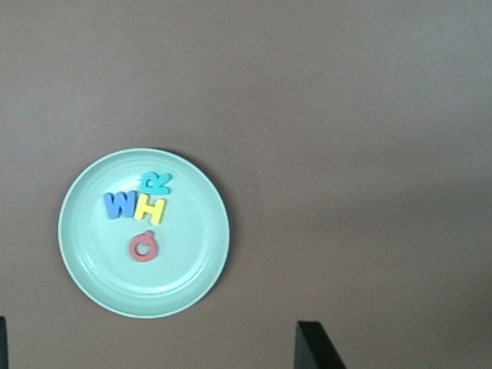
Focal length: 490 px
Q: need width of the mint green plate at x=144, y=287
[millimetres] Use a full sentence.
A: The true width of the mint green plate at x=144, y=287 is 201 millimetres.
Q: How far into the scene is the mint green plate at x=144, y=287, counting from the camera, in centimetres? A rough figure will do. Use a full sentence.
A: Seen from the camera, the mint green plate at x=144, y=287 lies at a depth of 60 centimetres.
